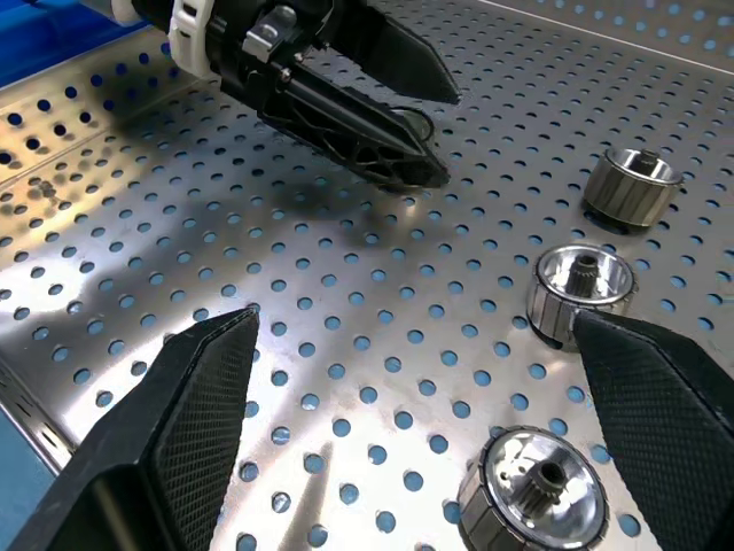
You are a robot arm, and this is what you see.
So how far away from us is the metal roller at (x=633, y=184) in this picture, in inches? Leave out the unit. 7.8
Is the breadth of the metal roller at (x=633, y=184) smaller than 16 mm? No
